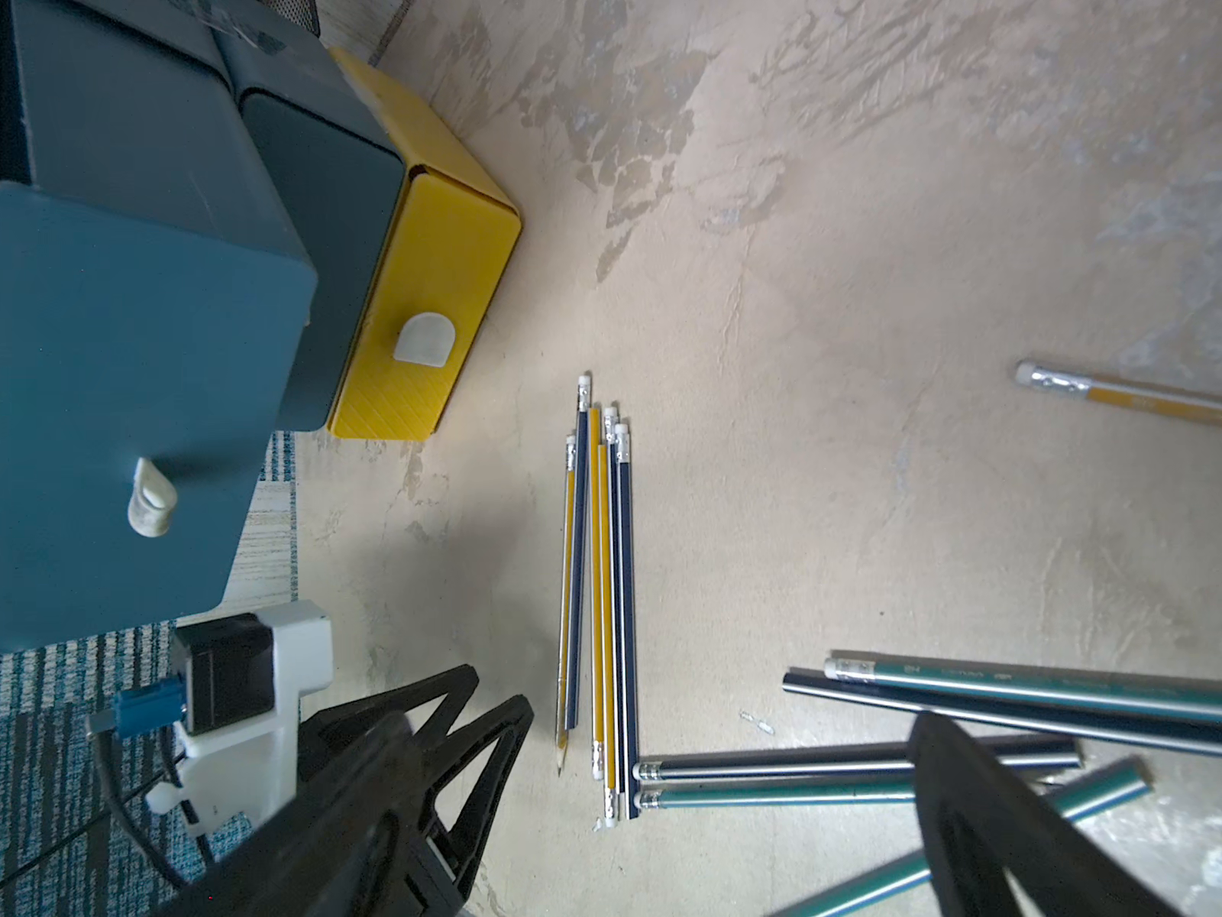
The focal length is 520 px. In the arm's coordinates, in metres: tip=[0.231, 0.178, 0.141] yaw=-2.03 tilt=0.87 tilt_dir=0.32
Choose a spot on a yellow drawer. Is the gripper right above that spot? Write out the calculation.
Yellow drawer: at (455, 231)
Going straight down, the gripper lands at: (886, 633)
Error right in the image: about -0.226 m
Error up in the image: about 0.200 m
Image right, in the arm's axes = (cos(yaw), sin(yaw)) = (cos(-2.03), sin(-2.03)) = (-0.443, -0.896)
Image up, in the arm's axes = (-sin(yaw), cos(yaw)) = (0.896, -0.443)
Move = error right * image right + error up * image up = -0.226 * (-0.443, -0.896) + 0.200 * (0.896, -0.443) = (0.279, 0.114) m
Target = tip + move = (0.231, 0.178) + (0.279, 0.114) = (0.510, 0.292) m
Length of the move = sqrt(0.279^2 + 0.114^2) = 0.301 m
Lined up (within 0.02 m)? 0.301 >= 0.02, so no
